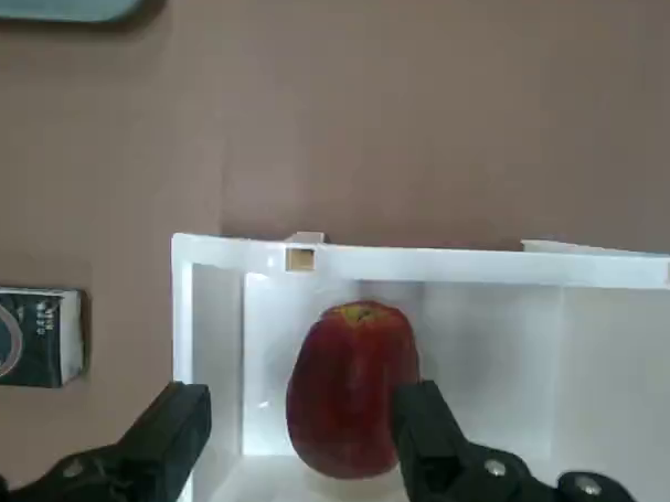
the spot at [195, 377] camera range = 8.0 in
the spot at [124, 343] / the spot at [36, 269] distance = 2.7 in
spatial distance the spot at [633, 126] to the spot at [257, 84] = 8.8 in
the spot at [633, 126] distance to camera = 10.0 in
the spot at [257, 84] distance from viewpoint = 9.8 in
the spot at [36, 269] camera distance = 10.0 in
